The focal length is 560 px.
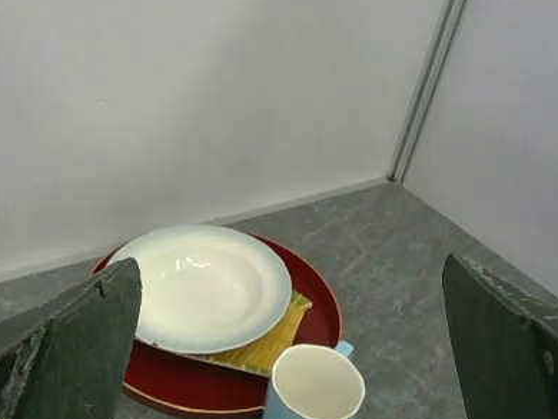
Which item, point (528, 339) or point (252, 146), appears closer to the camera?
point (528, 339)

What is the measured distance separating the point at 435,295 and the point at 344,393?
0.357 m

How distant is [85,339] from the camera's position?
4.41 inches

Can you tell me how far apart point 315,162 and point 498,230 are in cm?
33.4

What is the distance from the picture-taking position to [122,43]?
0.631 m

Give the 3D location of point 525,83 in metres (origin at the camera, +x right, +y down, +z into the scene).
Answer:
(0.386, -0.197, 0.858)

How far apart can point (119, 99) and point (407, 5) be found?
48.1 centimetres

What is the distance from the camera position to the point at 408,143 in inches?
41.32

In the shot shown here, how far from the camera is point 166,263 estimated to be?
0.673 meters

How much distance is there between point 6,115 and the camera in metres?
0.596

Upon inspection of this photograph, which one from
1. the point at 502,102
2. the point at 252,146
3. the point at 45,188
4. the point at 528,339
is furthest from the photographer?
the point at 502,102

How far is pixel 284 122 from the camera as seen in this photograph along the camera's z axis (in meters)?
0.848

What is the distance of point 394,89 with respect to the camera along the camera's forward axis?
3.159ft

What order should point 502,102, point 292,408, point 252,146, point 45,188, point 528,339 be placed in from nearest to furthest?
point 528,339 < point 292,408 < point 45,188 < point 252,146 < point 502,102

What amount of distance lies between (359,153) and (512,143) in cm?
25.9

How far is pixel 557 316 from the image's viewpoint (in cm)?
9.9

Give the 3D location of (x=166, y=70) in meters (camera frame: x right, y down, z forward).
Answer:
(-0.136, -0.169, 0.683)

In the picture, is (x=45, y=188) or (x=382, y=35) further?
(x=382, y=35)

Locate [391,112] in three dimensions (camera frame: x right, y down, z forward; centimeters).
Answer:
(20.1, -17.4, 99.6)

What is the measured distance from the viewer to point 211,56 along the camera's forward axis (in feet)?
2.326

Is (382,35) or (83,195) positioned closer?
(83,195)

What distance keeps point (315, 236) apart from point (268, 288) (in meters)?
0.226

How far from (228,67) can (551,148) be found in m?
0.506
